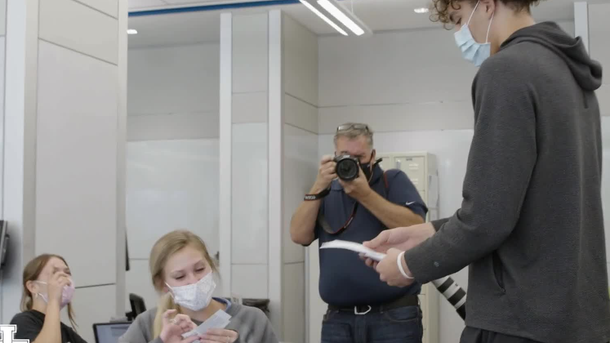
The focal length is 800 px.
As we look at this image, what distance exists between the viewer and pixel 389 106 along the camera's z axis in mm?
8022

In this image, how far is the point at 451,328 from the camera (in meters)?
7.55

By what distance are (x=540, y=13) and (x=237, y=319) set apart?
19.4ft

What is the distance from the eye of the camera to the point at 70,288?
132 inches

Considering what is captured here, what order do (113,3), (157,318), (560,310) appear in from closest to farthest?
1. (560,310)
2. (157,318)
3. (113,3)

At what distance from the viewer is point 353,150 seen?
353cm

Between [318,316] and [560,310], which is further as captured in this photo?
[318,316]

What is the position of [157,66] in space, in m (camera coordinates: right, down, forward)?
(-1.58, -1.12, 8.60)

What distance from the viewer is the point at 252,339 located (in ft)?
7.72

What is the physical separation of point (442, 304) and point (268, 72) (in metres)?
2.73

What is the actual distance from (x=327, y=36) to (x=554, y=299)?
279 inches

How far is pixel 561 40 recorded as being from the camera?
149 centimetres

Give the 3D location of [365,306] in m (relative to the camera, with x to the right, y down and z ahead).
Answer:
(0.24, 0.54, 3.21)

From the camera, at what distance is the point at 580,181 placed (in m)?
1.41

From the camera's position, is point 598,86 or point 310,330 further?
point 310,330

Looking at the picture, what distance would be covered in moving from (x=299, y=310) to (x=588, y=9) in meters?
3.83

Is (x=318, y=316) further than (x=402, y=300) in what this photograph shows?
Yes

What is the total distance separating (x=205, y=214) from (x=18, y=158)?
4264 mm

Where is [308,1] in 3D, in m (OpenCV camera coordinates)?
(0.02, -1.20, 5.66)

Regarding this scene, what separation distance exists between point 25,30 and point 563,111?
10.5ft

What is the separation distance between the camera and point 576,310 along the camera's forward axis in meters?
1.37

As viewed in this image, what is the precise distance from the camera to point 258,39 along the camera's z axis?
739cm

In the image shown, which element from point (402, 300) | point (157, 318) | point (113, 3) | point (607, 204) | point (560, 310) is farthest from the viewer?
point (607, 204)
